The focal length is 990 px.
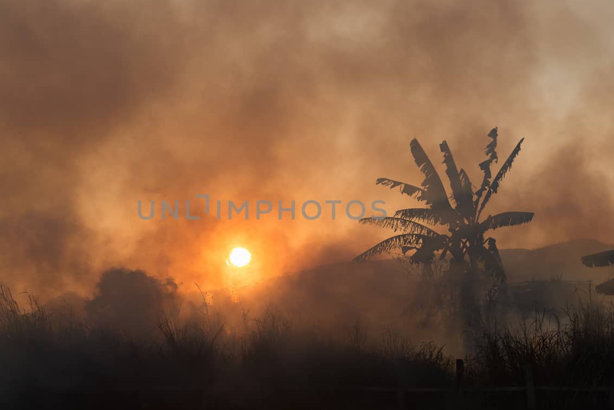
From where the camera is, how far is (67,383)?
30589mm

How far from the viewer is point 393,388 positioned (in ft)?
92.2

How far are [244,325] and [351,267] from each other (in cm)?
1998

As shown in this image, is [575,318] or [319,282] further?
[319,282]

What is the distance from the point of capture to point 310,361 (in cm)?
2984

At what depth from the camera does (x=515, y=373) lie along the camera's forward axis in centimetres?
2884

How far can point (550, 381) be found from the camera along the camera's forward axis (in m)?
28.3

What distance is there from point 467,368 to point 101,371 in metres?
11.4

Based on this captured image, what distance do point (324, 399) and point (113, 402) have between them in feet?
21.1

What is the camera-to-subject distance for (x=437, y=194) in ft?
153

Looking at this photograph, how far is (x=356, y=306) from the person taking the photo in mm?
48219

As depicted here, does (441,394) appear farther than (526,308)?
No

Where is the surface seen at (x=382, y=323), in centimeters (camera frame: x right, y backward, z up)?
(279, -3666, -437)

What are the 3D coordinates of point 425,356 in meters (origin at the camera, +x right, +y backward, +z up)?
(3.69, -31.03, -4.74)

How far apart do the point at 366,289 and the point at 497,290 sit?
32.2 ft

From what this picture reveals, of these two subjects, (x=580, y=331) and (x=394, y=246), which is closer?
(x=580, y=331)

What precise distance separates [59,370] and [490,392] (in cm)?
1340

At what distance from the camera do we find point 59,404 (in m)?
30.1

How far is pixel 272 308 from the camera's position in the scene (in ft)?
108

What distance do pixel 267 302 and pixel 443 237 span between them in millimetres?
15477

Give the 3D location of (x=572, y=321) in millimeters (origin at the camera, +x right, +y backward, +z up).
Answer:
(7588, -28635, -3337)
